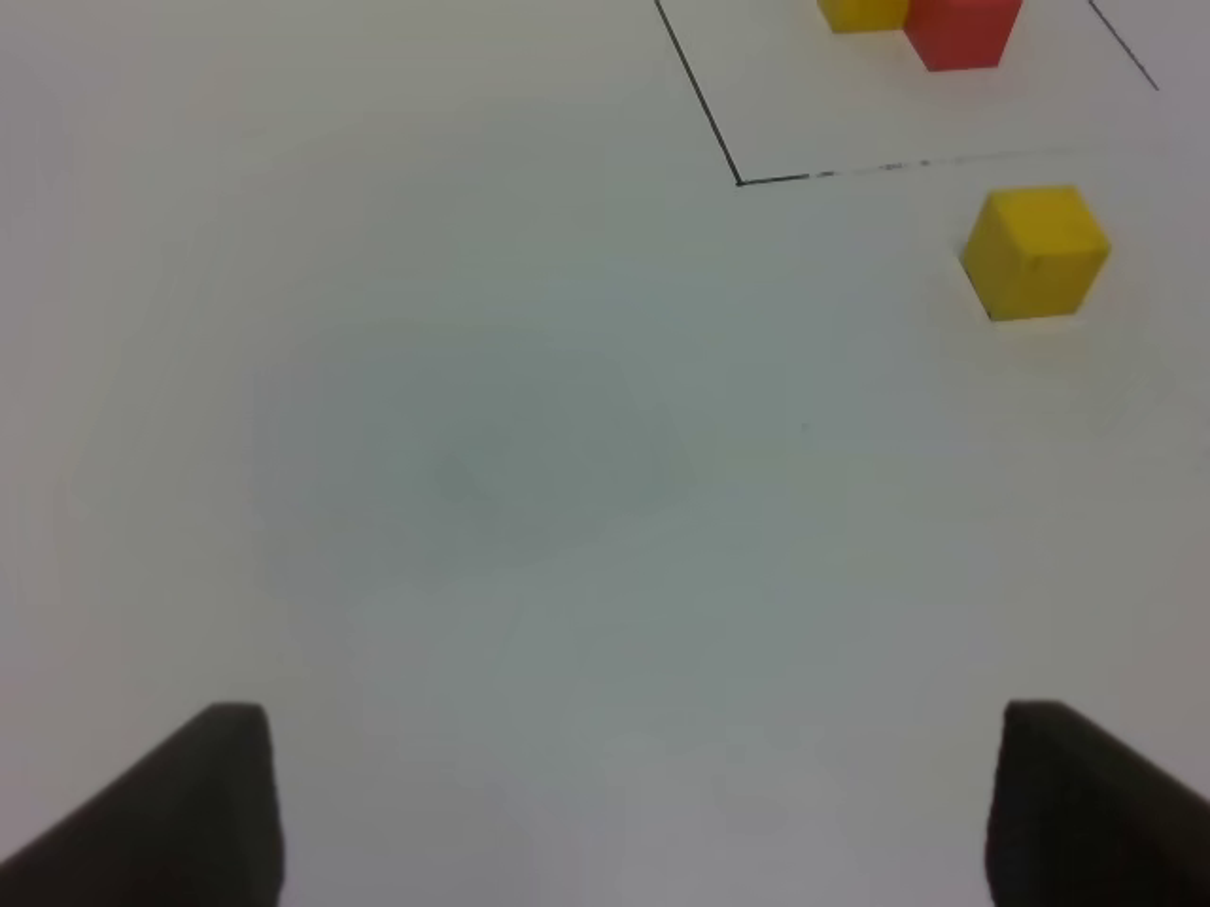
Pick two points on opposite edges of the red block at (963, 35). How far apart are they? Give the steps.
Physical span: about 5.0 cm
Opposite edges: (908, 35), (1008, 35)
Span in the image = 1008 - 908 = 100 px
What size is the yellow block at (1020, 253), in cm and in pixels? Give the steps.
Physical span: about 6.0 cm
Opposite edges: (962, 259), (1111, 245)
Span in the image = sqrt((1111 - 962)^2 + (259 - 245)^2) = 150 px
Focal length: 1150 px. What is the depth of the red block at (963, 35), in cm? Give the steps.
Depth = focal length * physical span / span in the image = 1150 * 5.0 / 100 = 57.5 cm
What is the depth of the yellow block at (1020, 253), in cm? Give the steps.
Depth = focal length * physical span / span in the image = 1150 * 6.0 / 150 = 46.0 cm
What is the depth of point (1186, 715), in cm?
38.4
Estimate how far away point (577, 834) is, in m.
0.35
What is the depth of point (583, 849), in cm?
35.1
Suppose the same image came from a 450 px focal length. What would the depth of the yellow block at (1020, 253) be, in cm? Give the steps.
Depth = focal length * physical span / span in the image = 450 * 6.0 / 150 = 18.0 cm
